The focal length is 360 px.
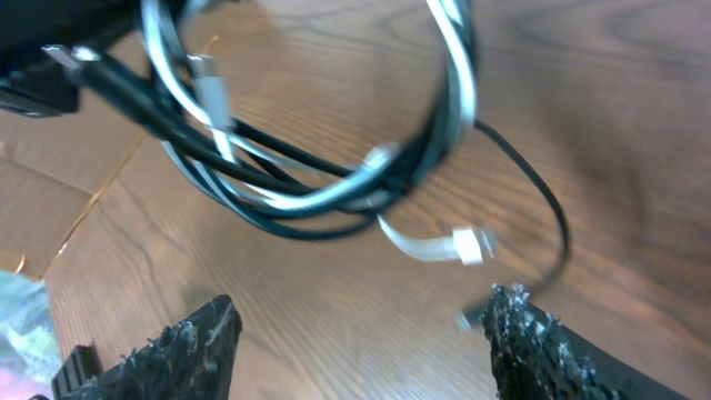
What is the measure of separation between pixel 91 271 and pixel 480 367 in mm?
699

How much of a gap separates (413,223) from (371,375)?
0.14m

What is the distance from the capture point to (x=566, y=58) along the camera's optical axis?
0.34 meters

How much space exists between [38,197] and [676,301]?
999 mm

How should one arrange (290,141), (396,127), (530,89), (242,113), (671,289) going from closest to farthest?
(671,289) < (530,89) < (396,127) < (290,141) < (242,113)

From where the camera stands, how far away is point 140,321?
510mm

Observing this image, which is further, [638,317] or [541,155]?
[541,155]

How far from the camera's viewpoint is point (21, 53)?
120mm

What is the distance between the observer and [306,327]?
0.36 metres

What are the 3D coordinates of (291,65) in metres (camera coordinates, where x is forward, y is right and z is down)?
(0.610, -0.103, -0.226)

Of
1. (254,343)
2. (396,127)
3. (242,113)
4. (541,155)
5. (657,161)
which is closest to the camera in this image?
(657,161)

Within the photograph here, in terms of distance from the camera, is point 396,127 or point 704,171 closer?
point 704,171

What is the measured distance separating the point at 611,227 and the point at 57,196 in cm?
95.7

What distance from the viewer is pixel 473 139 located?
35.2cm

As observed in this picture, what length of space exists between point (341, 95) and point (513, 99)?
232mm

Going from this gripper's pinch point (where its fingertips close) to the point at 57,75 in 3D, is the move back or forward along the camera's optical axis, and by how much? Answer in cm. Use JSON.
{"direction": "forward", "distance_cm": 3.8}

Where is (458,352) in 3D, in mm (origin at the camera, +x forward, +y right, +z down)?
(273, 81, 117)

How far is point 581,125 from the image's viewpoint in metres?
0.30

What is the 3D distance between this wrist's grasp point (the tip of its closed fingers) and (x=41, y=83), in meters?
0.14

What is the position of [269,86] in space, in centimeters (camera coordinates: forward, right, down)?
(61.8, -14.2, -19.3)

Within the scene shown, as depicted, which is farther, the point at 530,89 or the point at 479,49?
the point at 479,49

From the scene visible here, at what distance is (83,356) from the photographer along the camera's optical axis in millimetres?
524

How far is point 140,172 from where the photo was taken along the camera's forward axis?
29.33 inches

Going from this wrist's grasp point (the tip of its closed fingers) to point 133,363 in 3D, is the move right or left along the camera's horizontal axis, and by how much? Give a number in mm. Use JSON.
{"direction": "left", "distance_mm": 38}

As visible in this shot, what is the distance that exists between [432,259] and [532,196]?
0.10 m

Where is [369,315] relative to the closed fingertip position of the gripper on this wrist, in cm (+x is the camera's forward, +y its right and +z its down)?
(23.2, 1.6, 7.1)

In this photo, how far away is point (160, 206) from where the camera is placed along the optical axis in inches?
24.89
